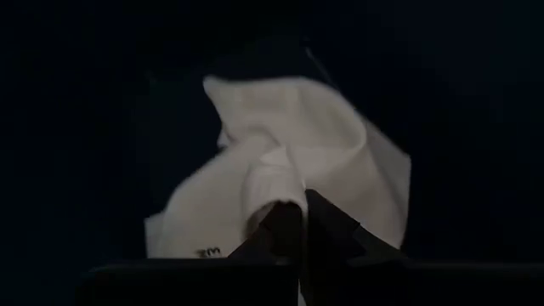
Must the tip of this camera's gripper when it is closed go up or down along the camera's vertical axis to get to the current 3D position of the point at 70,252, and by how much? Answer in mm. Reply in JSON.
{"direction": "down", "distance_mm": 35}

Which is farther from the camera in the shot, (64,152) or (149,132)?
(149,132)

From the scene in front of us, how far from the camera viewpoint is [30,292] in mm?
121

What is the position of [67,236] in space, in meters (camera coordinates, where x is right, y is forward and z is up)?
(-0.116, 0.152, -0.046)

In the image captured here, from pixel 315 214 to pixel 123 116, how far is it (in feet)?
0.76

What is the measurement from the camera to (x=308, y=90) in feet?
0.74

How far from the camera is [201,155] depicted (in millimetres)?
251

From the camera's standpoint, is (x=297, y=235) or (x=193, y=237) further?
(x=193, y=237)

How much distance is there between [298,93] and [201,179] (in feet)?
0.35

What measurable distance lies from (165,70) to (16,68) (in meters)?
0.12

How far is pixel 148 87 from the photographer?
0.27m

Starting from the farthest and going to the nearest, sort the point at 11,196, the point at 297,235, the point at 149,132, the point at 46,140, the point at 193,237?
the point at 149,132
the point at 193,237
the point at 46,140
the point at 11,196
the point at 297,235

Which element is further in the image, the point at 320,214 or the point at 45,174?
the point at 45,174

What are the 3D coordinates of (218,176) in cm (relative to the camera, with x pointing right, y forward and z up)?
(-4.4, 22.0, -1.8)

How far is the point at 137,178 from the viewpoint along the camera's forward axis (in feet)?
0.77

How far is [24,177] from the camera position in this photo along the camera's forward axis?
14.4 cm

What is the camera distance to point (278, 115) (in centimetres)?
23.1

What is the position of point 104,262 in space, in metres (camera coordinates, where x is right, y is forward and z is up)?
(-0.104, 0.167, -0.066)

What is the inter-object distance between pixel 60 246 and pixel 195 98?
0.549ft

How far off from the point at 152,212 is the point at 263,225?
0.610 feet

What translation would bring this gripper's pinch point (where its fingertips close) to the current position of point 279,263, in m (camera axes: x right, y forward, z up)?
(-0.010, -0.074, 0.005)

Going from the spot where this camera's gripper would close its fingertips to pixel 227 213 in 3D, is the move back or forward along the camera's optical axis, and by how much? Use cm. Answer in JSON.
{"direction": "forward", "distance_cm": 10.3}

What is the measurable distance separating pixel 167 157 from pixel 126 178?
0.04 meters

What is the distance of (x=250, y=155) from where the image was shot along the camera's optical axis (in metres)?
0.22

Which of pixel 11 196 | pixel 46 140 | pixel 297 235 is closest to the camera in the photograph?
pixel 297 235

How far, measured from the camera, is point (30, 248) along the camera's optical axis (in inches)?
5.13

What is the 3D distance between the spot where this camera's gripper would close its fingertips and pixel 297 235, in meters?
0.04
